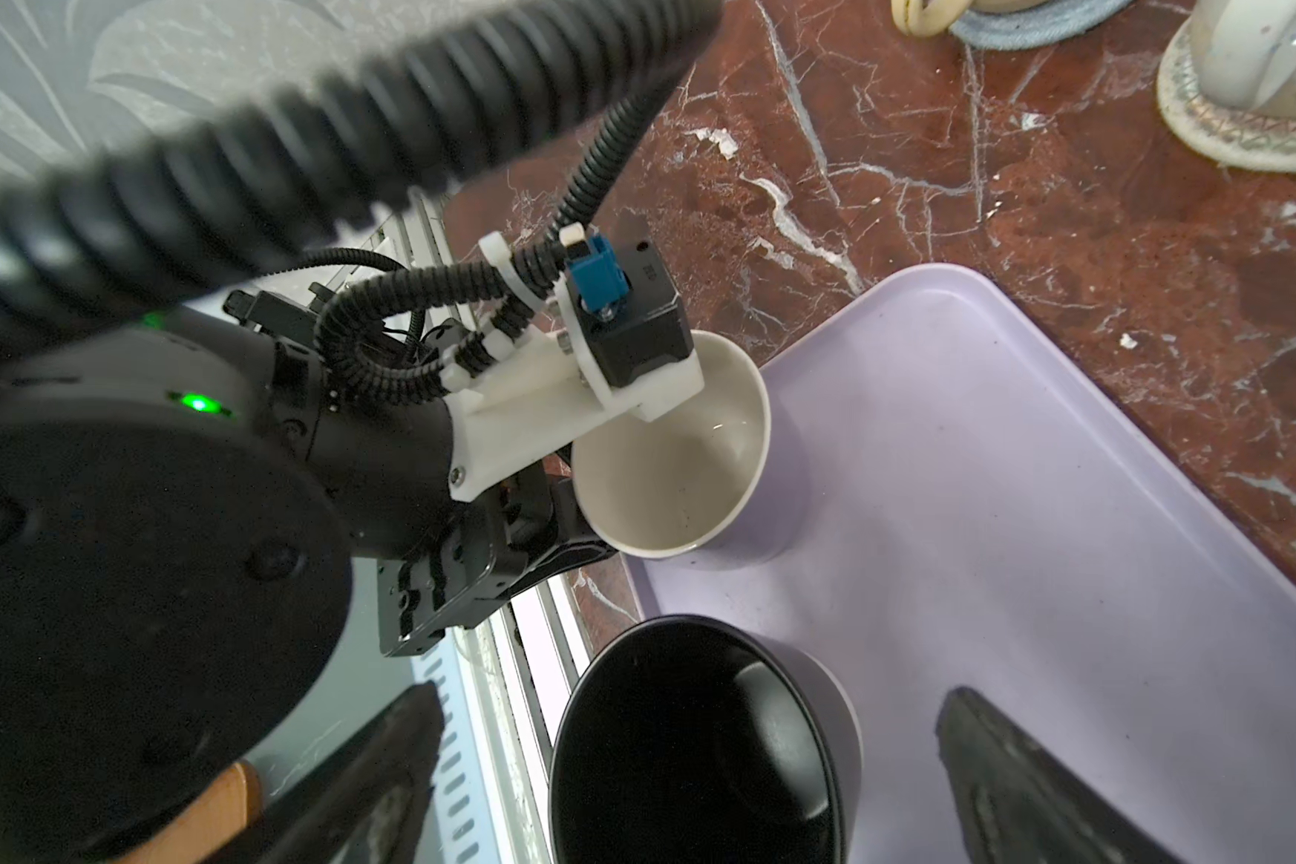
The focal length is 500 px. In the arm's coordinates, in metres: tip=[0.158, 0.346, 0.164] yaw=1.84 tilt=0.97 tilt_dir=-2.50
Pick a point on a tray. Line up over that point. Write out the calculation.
Tray: pixel (1009, 556)
Where the gripper would land: (839, 675)
Offset right in the image ≈ 0.073 m
Offset up in the image ≈ 0.042 m
Image right, in the arm's axes = (cos(yaw), sin(yaw)) = (cos(1.84), sin(1.84)) = (-0.266, 0.964)
Image up, in the arm's axes = (-sin(yaw), cos(yaw)) = (-0.964, -0.266)
Move = offset right * image right + offset up * image up = 0.073 * (-0.266, 0.964) + 0.042 * (-0.964, -0.266) = (-0.060, 0.059) m
New position = tip + move = (0.158, 0.346) + (-0.060, 0.059) = (0.098, 0.405) m
Distance to move = sqrt((-0.060)^2 + 0.059^2) = 0.084 m
Lined up before the move (within 0.02 m)? 0.084 >= 0.02, so no
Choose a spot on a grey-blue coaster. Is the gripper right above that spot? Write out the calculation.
Grey-blue coaster: pixel (980, 27)
Where the gripper would land: (839, 675)
Offset right in the image ≈ 0.119 m
Offset up in the image ≈ 0.311 m
Image right, in the arm's axes = (cos(yaw), sin(yaw)) = (cos(1.84), sin(1.84)) = (-0.266, 0.964)
Image up, in the arm's axes = (-sin(yaw), cos(yaw)) = (-0.964, -0.266)
Move = offset right * image right + offset up * image up = 0.119 * (-0.266, 0.964) + 0.311 * (-0.964, -0.266) = (-0.331, 0.032) m
New position = tip + move = (0.158, 0.346) + (-0.331, 0.032) = (-0.173, 0.378) m
Distance to move = sqrt((-0.331)^2 + 0.032^2) = 0.333 m
Lined up (within 0.02 m)? 0.333 >= 0.02, so no
